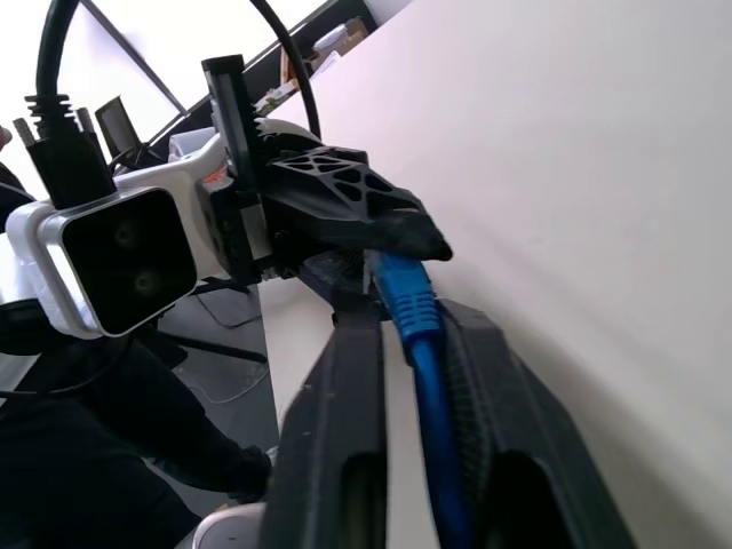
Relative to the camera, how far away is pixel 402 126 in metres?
0.39

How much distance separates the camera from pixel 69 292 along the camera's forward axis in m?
0.15

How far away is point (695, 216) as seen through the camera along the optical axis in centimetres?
17.9

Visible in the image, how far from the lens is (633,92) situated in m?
0.25

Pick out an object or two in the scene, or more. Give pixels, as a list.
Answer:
- blue cable [414, 343]

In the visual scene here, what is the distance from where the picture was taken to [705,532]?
12.4 cm

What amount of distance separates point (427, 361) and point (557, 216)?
0.558 ft

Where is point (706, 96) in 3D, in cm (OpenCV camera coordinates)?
(16.7, -8.6, 21.5)

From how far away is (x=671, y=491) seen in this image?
13.3cm

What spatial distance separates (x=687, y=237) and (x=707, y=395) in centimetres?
6.6

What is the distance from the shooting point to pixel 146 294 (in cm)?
16.3

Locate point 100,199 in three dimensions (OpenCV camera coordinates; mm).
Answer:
(-91, -26, 156)

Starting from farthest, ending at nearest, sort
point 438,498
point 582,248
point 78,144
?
point 582,248 > point 78,144 > point 438,498

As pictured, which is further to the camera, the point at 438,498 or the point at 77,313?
the point at 77,313

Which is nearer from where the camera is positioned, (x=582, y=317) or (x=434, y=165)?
(x=582, y=317)

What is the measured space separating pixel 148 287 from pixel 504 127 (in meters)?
0.24

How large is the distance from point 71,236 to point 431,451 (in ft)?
0.43

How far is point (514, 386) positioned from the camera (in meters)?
0.07
